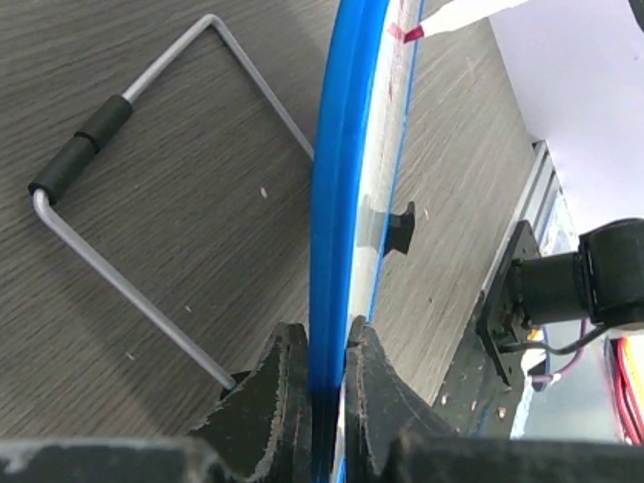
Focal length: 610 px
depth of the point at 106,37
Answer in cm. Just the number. 24.0
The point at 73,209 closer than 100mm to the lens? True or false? false
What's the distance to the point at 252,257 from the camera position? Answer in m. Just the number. 0.285
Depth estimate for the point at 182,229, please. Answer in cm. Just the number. 25.2
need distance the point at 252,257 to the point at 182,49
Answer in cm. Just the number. 9.8
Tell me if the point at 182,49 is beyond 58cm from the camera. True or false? false
